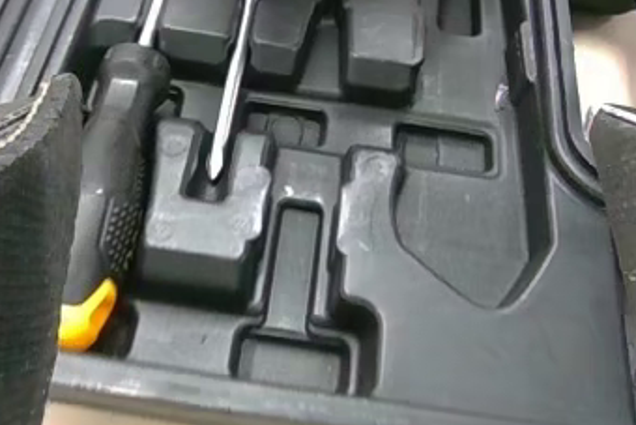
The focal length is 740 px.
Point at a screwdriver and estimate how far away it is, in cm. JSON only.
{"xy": [130, 88], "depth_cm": 20.3}
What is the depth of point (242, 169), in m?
0.197
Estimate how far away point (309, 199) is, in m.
0.199
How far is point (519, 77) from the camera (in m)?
0.229
